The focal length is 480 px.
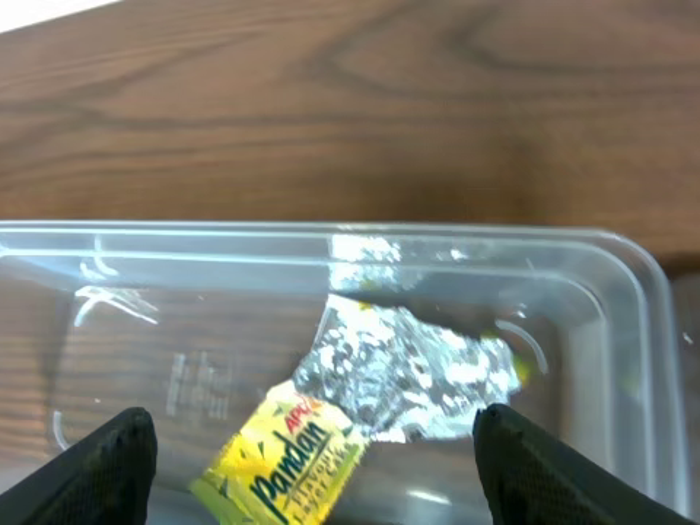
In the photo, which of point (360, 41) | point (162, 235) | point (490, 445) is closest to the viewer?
point (490, 445)

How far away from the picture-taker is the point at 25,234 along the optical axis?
0.214 meters

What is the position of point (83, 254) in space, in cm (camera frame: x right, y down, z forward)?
(-13.8, -0.4, 23.5)

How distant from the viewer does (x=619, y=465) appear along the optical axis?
0.150 meters

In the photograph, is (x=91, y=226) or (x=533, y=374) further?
(x=533, y=374)

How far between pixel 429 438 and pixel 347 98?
201mm

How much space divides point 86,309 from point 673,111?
0.354 metres

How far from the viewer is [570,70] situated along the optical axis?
266mm

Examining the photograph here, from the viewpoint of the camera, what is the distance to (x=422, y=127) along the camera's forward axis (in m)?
0.278

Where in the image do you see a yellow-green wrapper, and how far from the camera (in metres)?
(282, 460), 0.208 metres

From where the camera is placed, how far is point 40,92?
36.5cm

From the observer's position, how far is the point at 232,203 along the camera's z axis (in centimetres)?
29.5

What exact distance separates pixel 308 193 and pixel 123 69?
19.4 cm

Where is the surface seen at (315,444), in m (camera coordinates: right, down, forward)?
(-0.016, 0.082, 0.214)

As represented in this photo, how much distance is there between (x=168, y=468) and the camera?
0.837 feet

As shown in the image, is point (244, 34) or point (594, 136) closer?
point (594, 136)

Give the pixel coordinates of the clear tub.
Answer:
(19, 336)

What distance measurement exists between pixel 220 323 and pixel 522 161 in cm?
18.9

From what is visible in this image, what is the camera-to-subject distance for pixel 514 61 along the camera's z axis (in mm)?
275
